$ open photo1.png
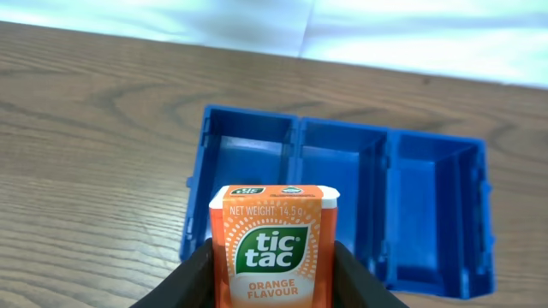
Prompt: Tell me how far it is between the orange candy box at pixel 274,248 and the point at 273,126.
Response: Roughly 24.4 cm.

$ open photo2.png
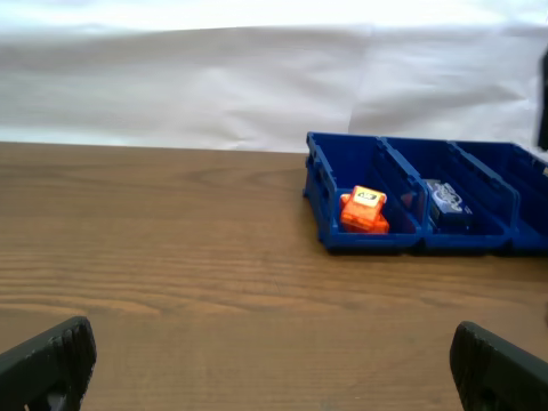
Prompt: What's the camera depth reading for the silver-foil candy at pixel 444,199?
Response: Roughly 43.6 cm.

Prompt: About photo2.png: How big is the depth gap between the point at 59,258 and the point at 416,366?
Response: Roughly 6.7 cm.

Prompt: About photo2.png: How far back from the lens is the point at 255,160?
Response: Roughly 59.8 cm.

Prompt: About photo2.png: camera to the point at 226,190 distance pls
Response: Roughly 50.7 cm.

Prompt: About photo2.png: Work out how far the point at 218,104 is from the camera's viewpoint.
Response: Roughly 58.0 cm.

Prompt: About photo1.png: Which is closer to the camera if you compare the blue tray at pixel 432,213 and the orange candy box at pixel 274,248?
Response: The orange candy box.

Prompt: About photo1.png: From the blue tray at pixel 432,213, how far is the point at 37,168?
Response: Roughly 50.5 cm.

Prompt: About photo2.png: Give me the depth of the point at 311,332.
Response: Roughly 31.0 cm.

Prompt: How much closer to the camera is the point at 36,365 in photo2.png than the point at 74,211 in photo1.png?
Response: 26.0 cm.

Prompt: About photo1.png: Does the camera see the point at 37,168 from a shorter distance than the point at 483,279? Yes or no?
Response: No.

